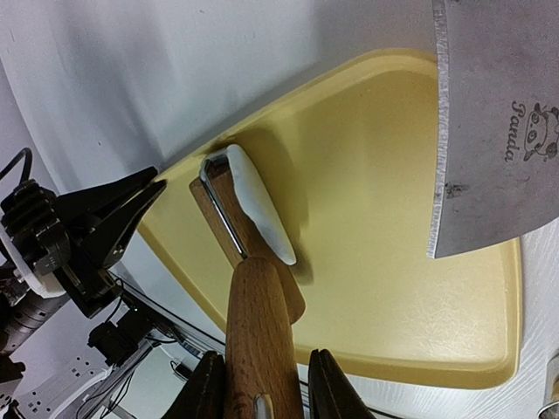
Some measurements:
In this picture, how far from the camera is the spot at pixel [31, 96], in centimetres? approximately 28.1 centimetres
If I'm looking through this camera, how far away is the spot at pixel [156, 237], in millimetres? approximately 290 millimetres
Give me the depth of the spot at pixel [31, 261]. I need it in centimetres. approximately 10.0 centimetres
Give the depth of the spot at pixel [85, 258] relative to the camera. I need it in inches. approximately 6.5 inches
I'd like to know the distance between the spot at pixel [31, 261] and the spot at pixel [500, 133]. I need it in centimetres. approximately 17.4 centimetres
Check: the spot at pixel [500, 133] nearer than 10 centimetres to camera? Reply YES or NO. YES
